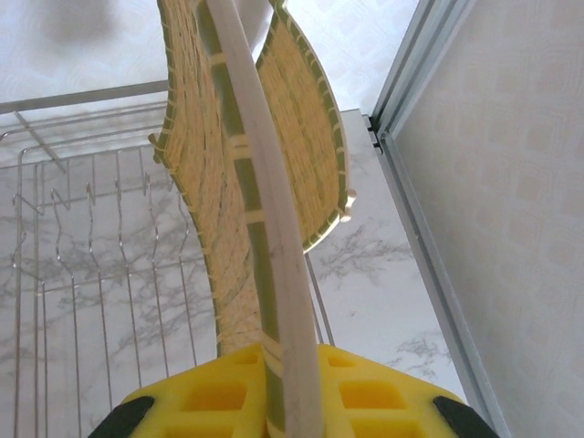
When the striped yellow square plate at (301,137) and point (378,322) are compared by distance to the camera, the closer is the striped yellow square plate at (301,137).
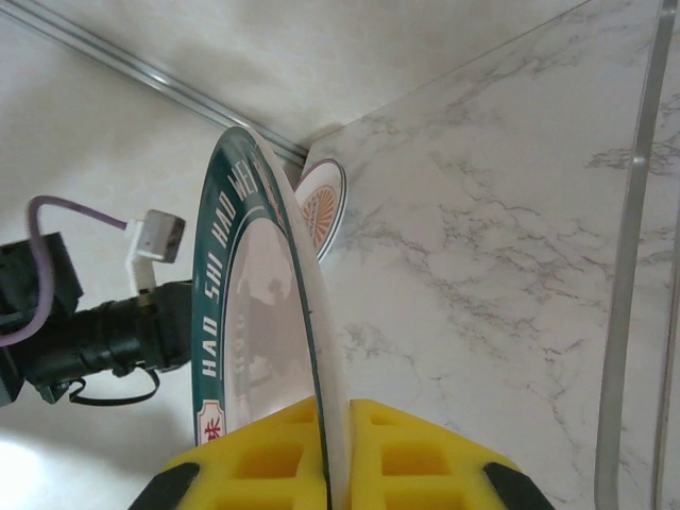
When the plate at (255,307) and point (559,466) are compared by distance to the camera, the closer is the plate at (255,307).
